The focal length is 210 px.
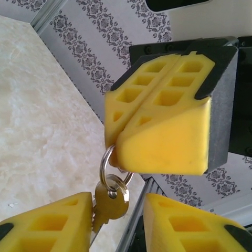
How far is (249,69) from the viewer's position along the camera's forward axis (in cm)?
11.8

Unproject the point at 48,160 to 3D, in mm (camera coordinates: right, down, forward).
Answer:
(-169, 75, 441)

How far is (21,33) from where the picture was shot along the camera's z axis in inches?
25.35

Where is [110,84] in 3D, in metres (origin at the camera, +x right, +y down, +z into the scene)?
(-0.056, -0.153, 0.762)

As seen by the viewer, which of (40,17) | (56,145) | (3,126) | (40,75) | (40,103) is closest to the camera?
(3,126)

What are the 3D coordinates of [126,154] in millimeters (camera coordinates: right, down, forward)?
(0, 11, 78)

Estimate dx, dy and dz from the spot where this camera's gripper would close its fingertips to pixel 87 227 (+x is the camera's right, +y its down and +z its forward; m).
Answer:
(-0.012, 0.005, -0.013)

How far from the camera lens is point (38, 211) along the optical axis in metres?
0.071

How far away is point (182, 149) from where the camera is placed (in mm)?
82

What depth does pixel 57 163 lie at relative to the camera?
1.502ft

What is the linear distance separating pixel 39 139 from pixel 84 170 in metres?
0.137

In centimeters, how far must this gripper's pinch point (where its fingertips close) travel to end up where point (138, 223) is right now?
51.4

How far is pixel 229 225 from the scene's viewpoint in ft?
0.215

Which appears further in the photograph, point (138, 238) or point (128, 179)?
point (138, 238)

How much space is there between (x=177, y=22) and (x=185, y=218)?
11.5 centimetres

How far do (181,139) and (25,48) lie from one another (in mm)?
674

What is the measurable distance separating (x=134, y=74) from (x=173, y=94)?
3.0 cm

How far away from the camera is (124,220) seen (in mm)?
528

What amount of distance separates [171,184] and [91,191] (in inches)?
15.31

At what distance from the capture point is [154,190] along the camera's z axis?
751 millimetres

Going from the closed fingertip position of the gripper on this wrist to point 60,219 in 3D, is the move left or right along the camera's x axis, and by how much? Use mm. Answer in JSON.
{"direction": "left", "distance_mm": 19}

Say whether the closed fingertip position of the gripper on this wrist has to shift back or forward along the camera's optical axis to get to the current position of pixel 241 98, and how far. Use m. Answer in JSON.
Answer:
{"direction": "forward", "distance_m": 0.028}

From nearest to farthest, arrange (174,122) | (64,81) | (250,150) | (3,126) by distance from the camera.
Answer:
1. (174,122)
2. (250,150)
3. (3,126)
4. (64,81)

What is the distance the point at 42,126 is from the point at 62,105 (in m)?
0.130

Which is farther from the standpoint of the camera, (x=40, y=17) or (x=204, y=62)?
(x=40, y=17)

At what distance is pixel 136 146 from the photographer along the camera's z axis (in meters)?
0.078

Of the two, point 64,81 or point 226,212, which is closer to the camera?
point 226,212
